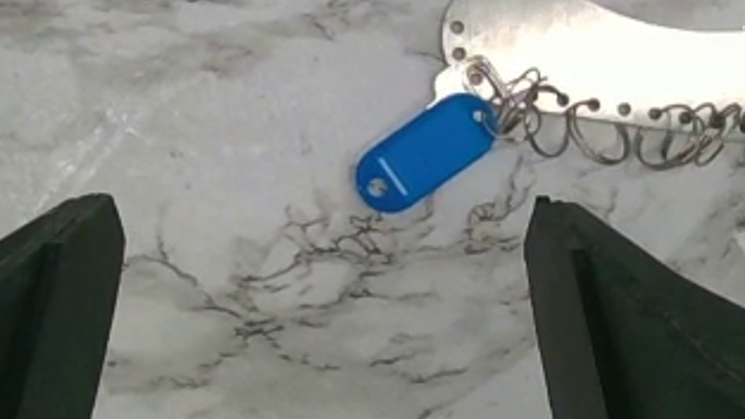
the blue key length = 1.9 inches
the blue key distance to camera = 11.4 inches
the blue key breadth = 0.8 inches
